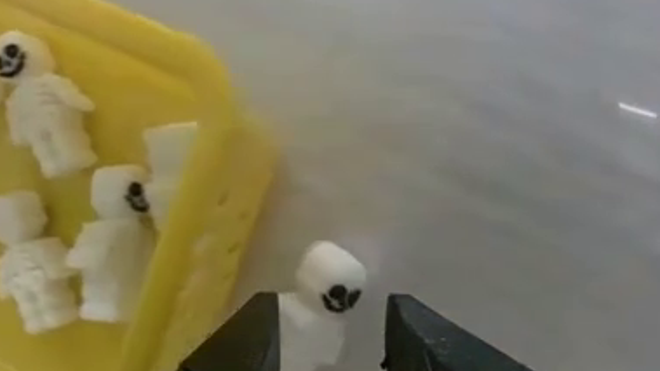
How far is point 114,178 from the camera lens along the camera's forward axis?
117 mm

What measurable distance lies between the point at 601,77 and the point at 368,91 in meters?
0.041

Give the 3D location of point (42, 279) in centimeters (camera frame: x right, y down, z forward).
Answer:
(-6.5, 2.1, 12.2)

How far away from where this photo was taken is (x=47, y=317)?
0.122 m

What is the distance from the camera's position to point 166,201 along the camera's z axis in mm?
105

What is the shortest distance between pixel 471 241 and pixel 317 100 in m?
0.041

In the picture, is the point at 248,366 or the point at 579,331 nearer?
the point at 248,366

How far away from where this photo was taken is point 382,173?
0.370 ft

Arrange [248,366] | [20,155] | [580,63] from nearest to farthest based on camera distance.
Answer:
[248,366] → [580,63] → [20,155]

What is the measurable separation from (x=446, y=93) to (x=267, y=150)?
3.7 centimetres

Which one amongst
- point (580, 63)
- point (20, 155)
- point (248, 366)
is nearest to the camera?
point (248, 366)

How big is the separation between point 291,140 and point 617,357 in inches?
2.88

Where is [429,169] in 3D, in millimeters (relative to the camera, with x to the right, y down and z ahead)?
(19, -3, 110)

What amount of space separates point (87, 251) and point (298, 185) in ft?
0.150

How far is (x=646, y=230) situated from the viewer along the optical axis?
3.93 inches

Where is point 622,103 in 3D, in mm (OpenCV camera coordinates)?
(49, -14, 100)

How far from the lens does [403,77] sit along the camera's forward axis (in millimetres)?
111

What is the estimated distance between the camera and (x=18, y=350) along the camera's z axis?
135mm

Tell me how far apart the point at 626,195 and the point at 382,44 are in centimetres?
5.1

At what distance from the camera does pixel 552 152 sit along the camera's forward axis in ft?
0.341

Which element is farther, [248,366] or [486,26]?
[486,26]

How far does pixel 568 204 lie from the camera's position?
103 millimetres
